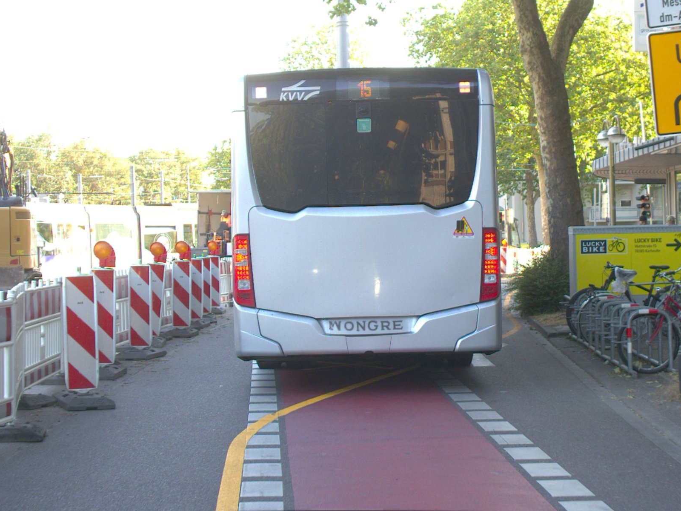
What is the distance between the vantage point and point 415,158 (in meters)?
13.1

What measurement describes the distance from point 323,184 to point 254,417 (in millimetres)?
2231

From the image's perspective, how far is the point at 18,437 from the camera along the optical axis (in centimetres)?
1075

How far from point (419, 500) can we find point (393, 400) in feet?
16.7

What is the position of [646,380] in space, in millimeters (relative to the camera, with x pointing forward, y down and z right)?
(14724, 1256, 3094)

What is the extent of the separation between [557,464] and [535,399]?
12.4 ft

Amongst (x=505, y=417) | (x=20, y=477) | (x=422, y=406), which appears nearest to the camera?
(x=20, y=477)

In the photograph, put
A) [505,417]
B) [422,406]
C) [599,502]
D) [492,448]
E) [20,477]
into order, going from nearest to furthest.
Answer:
[599,502]
[20,477]
[492,448]
[505,417]
[422,406]

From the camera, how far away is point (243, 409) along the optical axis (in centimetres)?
1294

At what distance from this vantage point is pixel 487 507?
26.7ft

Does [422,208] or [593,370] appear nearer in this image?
[422,208]

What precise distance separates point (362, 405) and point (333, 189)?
1939 mm

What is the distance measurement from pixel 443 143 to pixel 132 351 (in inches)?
304

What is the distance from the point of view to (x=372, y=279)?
13099 millimetres

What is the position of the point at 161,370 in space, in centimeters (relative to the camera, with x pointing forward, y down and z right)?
(1678, 131, -206)

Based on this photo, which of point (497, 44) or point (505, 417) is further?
point (497, 44)

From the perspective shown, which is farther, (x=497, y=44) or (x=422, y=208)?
(x=497, y=44)

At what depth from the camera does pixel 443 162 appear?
42.7ft

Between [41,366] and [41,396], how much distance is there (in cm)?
31

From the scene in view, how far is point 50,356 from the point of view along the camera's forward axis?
14.0 metres

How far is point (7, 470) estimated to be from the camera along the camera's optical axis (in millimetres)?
9626

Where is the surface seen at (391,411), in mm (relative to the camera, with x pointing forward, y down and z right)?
(12608, 1334, 441)

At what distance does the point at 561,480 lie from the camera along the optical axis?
905 centimetres
